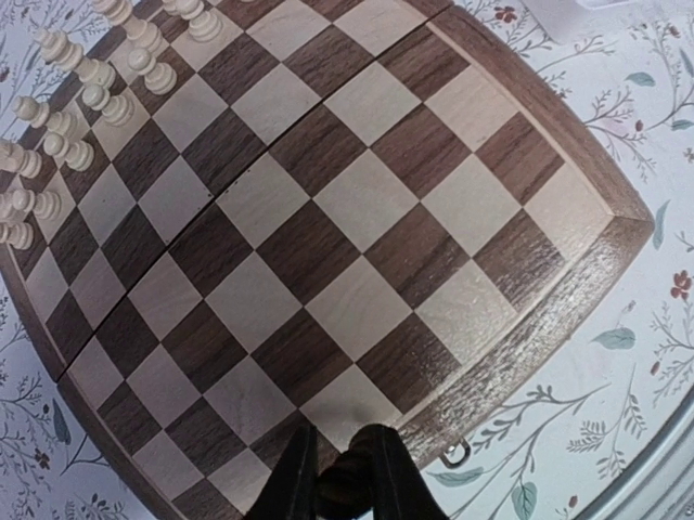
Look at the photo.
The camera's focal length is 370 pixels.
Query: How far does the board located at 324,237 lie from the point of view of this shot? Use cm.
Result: Close to 14.3 cm.
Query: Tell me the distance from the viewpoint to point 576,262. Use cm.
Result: That's 13.4 cm.
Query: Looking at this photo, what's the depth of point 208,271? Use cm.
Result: Somewhere near 14.7 cm.
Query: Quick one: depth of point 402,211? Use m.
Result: It's roughly 0.141 m from the lens.
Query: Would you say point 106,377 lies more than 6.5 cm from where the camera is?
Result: yes
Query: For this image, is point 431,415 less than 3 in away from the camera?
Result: no
